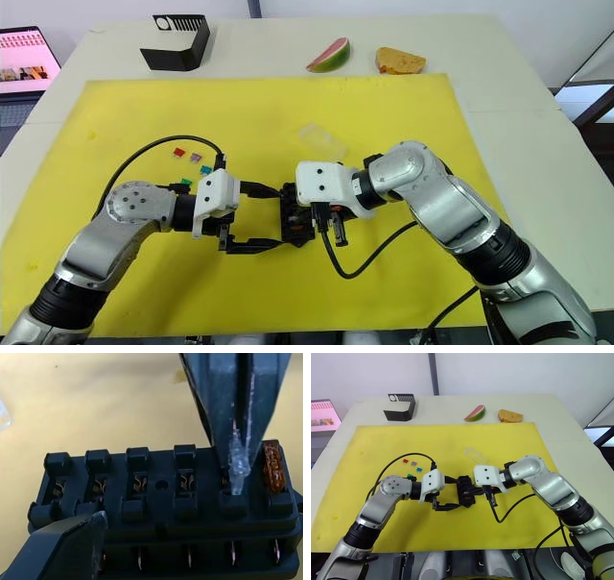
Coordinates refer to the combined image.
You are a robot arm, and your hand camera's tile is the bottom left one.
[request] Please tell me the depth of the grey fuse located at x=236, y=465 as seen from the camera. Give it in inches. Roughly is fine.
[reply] Roughly 4 inches from the viewpoint.
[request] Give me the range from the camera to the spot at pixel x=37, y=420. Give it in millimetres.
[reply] Approximately 194 millimetres.
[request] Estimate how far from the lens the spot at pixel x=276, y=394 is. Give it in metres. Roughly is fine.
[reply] Roughly 0.09 metres.
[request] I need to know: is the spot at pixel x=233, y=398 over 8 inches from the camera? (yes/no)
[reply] No.
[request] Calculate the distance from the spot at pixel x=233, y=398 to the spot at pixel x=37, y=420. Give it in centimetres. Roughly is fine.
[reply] The distance is about 13 centimetres.
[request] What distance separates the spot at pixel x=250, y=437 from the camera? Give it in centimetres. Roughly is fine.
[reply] Somewhere near 10 centimetres.
